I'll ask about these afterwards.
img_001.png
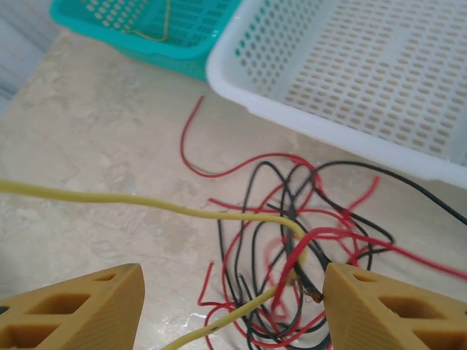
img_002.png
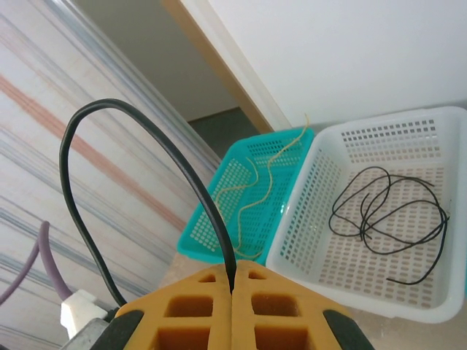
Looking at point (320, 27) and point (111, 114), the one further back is point (111, 114).
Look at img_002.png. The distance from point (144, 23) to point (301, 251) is 2.797 meters.
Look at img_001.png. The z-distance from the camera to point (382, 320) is 0.061 meters.
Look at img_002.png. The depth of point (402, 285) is 0.430 meters.
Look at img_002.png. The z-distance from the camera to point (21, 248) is 0.631 meters.
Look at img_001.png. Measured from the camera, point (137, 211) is 0.358 meters away.
